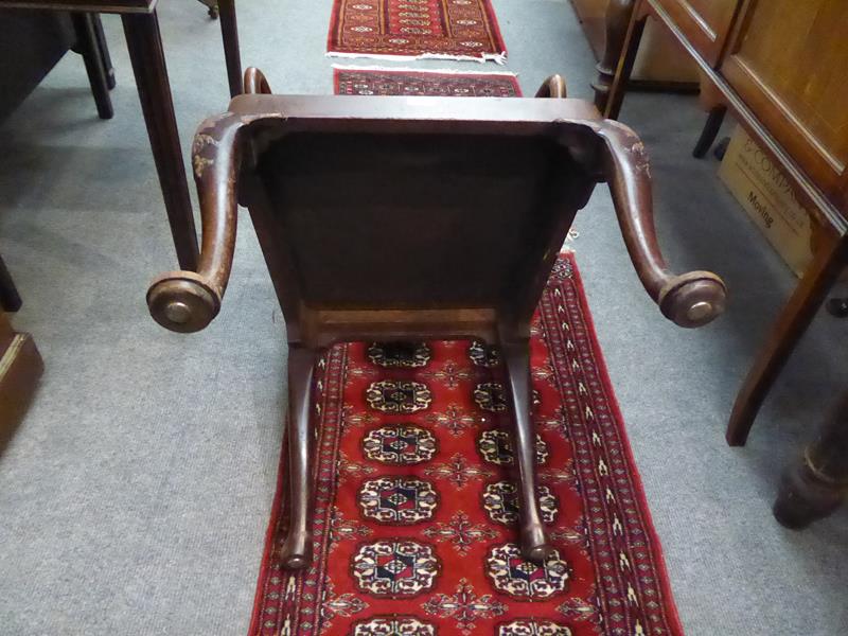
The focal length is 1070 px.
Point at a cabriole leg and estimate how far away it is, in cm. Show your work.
Location: (298, 459)
Opposite edges: (298, 567), (300, 347)
Apparent size = sqrt((300 - 298)**2 + (567 - 347)**2) = 220 px
Real size ~ 34.3 cm
Depth = focal length * real size / apparent size = 1070 * 34.3 / 220 = 166.8 cm
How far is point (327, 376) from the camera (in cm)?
192.9
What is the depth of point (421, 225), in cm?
153.1
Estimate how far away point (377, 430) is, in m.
1.844
